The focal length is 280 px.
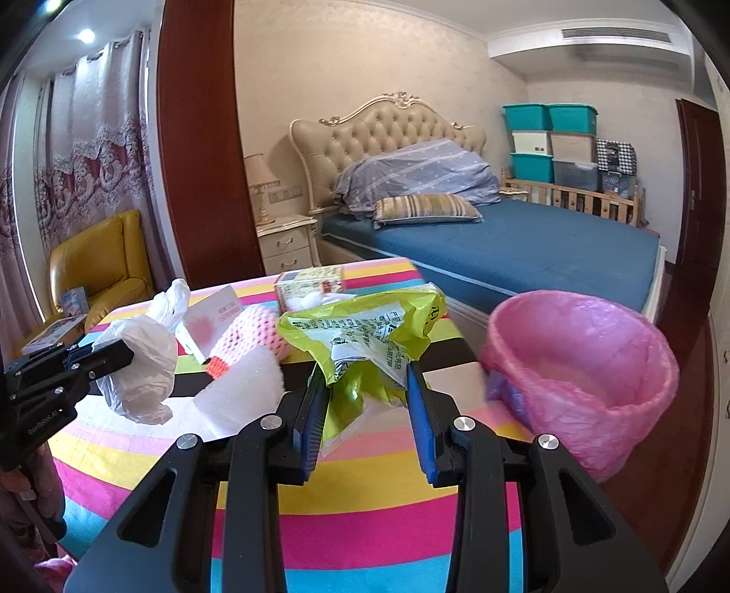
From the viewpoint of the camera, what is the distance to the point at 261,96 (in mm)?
1568

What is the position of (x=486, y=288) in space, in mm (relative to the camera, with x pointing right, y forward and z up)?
(388, 863, 43)

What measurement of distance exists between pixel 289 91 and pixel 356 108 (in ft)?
1.873

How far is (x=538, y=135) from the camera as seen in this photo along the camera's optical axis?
2.355m

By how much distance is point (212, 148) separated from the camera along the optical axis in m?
0.669

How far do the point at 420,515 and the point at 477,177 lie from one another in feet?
7.138

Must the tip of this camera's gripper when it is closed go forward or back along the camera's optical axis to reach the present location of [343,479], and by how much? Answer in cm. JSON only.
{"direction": "forward", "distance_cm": 4.7}

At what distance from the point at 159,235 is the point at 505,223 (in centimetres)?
207.4

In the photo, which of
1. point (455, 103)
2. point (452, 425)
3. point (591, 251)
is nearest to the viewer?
point (452, 425)

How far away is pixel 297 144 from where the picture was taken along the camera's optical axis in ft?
5.715

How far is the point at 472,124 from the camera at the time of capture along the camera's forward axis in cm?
249.8

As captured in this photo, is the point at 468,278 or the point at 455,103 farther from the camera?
the point at 455,103

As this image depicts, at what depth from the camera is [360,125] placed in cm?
190.0

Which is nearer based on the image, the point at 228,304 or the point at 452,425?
the point at 452,425

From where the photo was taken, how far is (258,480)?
0.171 feet

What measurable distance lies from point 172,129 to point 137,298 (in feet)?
3.130

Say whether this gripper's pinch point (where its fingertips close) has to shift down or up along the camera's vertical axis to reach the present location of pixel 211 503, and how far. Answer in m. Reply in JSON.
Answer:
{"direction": "down", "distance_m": 0.018}

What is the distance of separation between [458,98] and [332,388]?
10.731 feet

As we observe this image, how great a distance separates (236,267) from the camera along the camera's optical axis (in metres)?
0.845

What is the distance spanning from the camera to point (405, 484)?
0.167 metres

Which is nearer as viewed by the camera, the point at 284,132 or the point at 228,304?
the point at 228,304

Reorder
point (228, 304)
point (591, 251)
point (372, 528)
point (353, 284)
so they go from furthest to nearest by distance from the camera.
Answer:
point (591, 251) > point (353, 284) > point (228, 304) > point (372, 528)

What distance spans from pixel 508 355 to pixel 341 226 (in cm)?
162.4

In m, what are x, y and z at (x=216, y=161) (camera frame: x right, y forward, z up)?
(-0.460, 0.692, 0.430)

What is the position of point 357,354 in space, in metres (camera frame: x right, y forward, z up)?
(-0.004, 0.105, -0.020)

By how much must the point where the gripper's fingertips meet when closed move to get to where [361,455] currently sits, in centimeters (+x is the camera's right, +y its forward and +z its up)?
(-0.6, 6.5, -8.2)

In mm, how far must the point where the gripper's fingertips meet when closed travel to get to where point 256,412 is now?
144
